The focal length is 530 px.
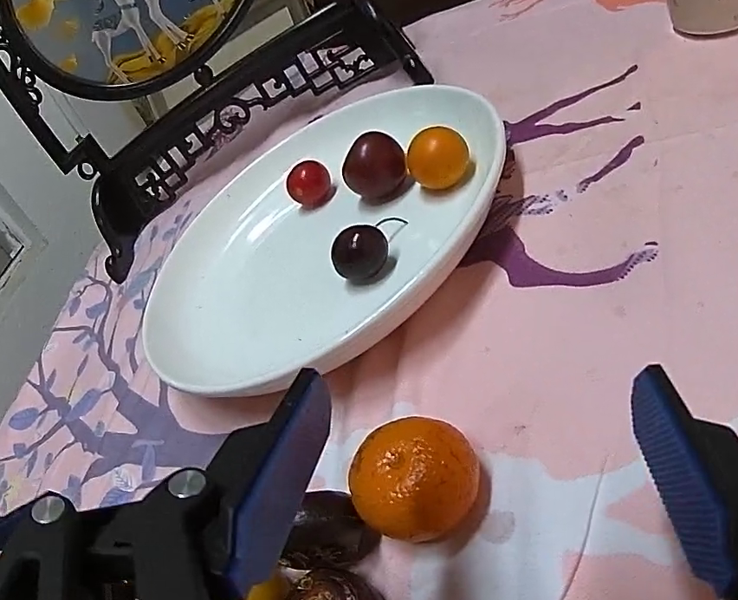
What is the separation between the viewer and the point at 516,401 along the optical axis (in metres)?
0.19

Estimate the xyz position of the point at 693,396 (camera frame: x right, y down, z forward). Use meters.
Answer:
(0.106, 0.035, 0.152)

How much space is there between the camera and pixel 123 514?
85 millimetres

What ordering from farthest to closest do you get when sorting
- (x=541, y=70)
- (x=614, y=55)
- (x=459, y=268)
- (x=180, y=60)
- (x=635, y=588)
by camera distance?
(x=180, y=60) > (x=541, y=70) > (x=614, y=55) > (x=459, y=268) > (x=635, y=588)

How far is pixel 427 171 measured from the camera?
0.28 metres

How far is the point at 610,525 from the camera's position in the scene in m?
0.14

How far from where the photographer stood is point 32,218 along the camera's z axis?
1218mm

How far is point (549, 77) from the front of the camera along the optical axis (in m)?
0.33

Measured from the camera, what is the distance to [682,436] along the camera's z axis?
8.3 cm

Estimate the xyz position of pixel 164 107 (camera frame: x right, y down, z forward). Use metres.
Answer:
(-0.632, -0.538, 1.433)

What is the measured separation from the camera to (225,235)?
0.40 meters

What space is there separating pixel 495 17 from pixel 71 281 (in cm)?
128.5

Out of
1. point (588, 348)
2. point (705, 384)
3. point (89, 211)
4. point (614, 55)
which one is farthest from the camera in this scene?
point (89, 211)

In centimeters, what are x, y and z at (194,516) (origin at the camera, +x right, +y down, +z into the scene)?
(-3.0, 3.5, 7.9)

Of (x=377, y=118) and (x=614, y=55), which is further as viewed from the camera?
(x=377, y=118)

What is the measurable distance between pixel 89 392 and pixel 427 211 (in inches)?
12.74

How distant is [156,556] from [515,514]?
13.1 centimetres

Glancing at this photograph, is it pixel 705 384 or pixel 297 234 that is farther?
pixel 297 234

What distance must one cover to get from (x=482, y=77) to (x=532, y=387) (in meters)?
0.28

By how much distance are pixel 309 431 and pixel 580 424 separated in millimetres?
105

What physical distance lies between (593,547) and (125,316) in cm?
43.3

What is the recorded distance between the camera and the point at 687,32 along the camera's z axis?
28.0 cm

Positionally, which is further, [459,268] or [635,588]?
[459,268]
